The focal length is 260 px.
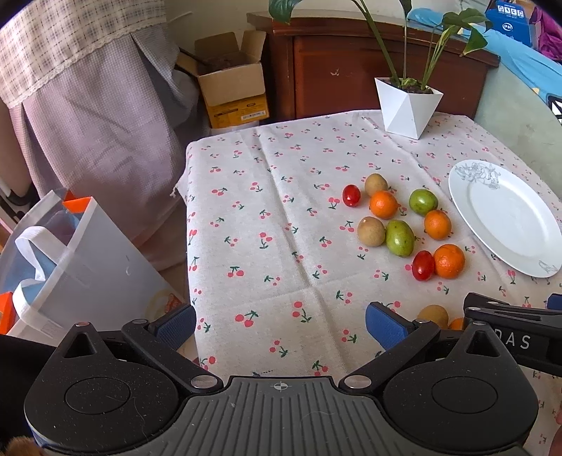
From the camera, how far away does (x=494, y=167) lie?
0.964 ft

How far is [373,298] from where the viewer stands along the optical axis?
0.20 metres

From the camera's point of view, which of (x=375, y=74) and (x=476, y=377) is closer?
(x=476, y=377)

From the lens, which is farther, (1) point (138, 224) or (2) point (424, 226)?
(1) point (138, 224)

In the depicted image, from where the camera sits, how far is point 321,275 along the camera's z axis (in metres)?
0.22

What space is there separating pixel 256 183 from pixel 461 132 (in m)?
0.41

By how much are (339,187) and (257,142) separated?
0.15m

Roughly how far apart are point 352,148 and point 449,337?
320 mm

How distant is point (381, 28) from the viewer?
277 millimetres

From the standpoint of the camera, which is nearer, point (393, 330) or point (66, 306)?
point (393, 330)

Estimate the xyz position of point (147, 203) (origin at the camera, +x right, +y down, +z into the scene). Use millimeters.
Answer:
(-273, -80, 479)

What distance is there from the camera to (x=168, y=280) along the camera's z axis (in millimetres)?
609

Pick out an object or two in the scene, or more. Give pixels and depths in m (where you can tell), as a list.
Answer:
- brown fruit (433,314)
- white bag (70,266): 0.238 m

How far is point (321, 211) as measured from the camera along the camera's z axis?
0.27 metres

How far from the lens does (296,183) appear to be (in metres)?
0.30

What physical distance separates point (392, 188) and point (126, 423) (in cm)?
31.8

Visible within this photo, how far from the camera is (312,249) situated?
23.8 centimetres

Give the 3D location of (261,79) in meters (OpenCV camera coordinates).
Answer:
(-0.040, -0.323, 0.446)
